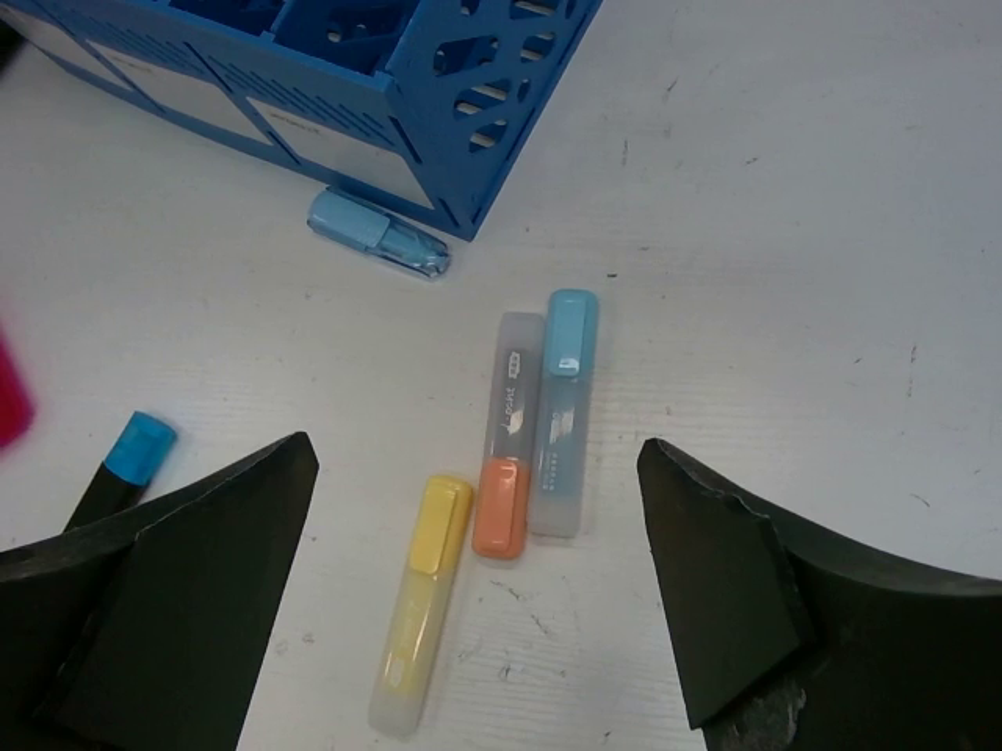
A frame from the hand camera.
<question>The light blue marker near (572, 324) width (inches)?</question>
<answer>0.9</answer>
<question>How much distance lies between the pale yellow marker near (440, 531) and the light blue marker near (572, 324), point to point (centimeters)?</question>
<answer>11.5</answer>
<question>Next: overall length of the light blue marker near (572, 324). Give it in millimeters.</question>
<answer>116</answer>
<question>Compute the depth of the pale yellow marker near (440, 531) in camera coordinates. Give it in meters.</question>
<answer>0.284</answer>
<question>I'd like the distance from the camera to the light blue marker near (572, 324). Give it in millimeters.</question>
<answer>292</answer>
